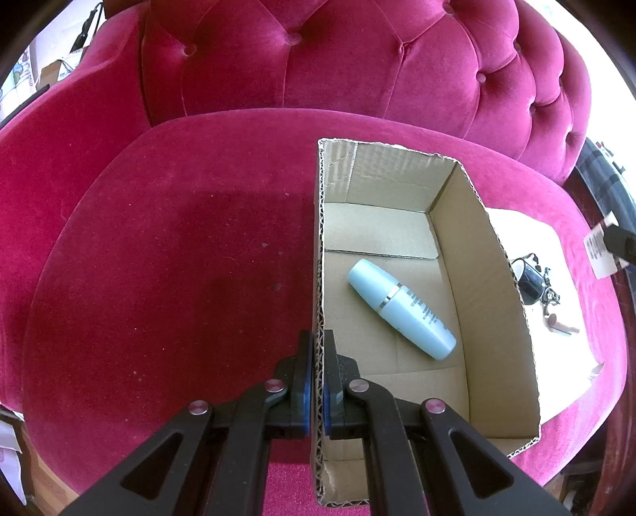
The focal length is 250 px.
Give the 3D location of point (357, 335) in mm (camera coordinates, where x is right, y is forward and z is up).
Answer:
(26, 153, -39)

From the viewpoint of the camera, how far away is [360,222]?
0.197 meters

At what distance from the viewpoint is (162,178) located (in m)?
0.219

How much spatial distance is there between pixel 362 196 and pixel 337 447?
0.617 ft

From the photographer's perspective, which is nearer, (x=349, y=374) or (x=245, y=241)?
(x=349, y=374)

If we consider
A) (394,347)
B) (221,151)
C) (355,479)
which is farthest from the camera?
(221,151)

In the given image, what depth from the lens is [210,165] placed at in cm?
23.2

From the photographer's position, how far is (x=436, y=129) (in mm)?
363

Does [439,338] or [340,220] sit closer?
[439,338]

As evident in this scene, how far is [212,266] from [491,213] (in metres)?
0.289

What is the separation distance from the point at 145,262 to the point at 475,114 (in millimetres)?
561

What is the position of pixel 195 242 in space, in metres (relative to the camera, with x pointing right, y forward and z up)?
(-0.096, 0.178, 0.026)

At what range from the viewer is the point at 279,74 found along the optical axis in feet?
0.966

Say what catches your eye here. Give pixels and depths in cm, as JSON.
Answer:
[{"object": "plain tan corrugated cardboard box", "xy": [501, 286], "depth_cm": 11.6}, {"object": "pale mint-blue cylindrical bottle", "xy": [402, 310], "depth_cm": 13.9}, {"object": "box wall", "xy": [318, 246], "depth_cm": 10.9}]

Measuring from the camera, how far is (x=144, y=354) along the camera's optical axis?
0.130 metres

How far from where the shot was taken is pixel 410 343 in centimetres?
15.0

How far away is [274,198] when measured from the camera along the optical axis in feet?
0.682

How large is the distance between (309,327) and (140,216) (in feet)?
0.638
